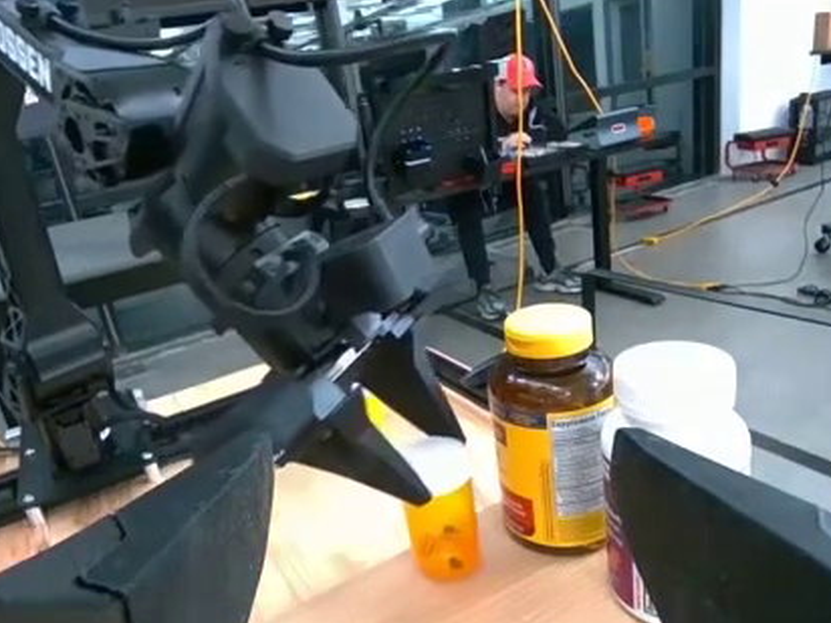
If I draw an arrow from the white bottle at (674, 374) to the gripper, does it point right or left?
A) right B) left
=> B)
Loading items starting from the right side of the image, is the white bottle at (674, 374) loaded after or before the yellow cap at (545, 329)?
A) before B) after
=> A)
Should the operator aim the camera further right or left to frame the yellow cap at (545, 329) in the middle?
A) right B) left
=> A)
